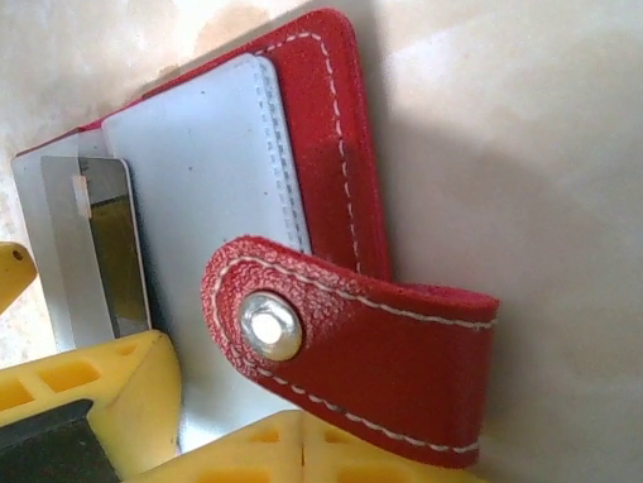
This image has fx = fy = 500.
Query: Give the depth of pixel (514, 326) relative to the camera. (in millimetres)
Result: ~66 mm
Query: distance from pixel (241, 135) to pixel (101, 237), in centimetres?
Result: ~7 cm
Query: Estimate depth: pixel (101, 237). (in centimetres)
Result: ~13 cm
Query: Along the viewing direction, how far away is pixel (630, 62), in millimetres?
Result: ~52 mm
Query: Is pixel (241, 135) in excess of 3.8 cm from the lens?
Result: yep
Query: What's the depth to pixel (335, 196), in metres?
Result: ~0.08 m
